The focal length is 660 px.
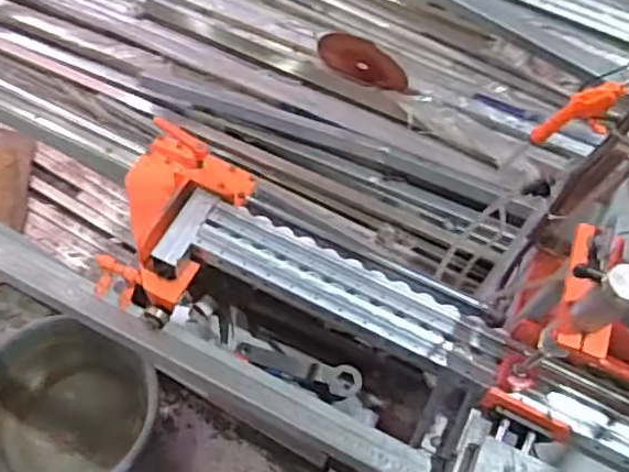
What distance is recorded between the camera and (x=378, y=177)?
178.0cm

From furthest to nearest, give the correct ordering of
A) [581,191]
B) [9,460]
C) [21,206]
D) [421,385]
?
[21,206] > [9,460] > [421,385] > [581,191]

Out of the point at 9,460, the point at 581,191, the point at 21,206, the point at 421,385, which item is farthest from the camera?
the point at 21,206

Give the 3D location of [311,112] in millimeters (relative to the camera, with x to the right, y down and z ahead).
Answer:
(-10, -331, 1796)

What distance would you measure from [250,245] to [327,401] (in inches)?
10.08

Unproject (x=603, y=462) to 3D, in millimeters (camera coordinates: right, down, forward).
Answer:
(358, 282, 834)

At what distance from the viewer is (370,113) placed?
1779 millimetres

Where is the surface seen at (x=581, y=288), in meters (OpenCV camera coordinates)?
(0.262, 0.053, 0.667)

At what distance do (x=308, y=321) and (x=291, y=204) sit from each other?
887mm

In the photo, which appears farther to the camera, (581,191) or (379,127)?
(379,127)

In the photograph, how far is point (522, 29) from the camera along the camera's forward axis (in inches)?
77.07

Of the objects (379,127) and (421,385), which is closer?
(421,385)

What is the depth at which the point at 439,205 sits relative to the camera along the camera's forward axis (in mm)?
1729

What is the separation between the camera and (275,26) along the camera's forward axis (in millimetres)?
1968

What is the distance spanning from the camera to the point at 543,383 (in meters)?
0.849

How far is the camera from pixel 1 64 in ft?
6.346

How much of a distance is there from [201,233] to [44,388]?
2.705ft

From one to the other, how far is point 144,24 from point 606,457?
5.428 ft

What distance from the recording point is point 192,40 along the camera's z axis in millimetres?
1910

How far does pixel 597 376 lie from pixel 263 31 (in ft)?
4.617

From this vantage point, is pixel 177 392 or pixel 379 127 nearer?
pixel 177 392

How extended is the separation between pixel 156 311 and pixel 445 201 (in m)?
0.997

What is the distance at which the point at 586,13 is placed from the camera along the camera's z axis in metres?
1.952
